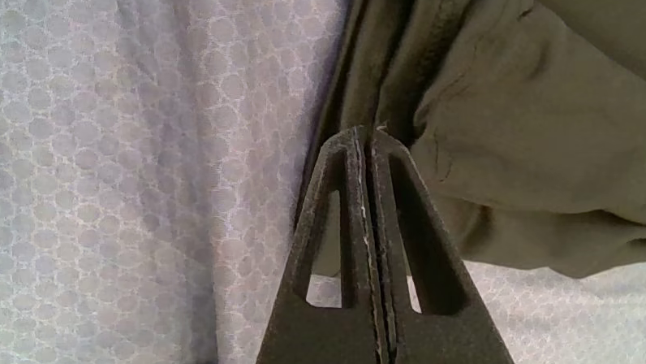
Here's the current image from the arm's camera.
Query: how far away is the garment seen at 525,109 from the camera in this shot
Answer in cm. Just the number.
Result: 20.6
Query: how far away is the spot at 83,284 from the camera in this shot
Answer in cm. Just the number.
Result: 17.6
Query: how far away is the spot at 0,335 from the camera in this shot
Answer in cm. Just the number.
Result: 17.3
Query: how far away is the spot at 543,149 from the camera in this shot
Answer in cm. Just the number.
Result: 21.4
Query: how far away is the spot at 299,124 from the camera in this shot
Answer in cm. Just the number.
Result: 18.0
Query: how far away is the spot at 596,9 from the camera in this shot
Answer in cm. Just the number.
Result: 23.1
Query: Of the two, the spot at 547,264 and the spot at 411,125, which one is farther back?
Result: spot at 547,264
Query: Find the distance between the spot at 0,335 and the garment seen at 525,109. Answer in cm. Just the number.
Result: 20.4
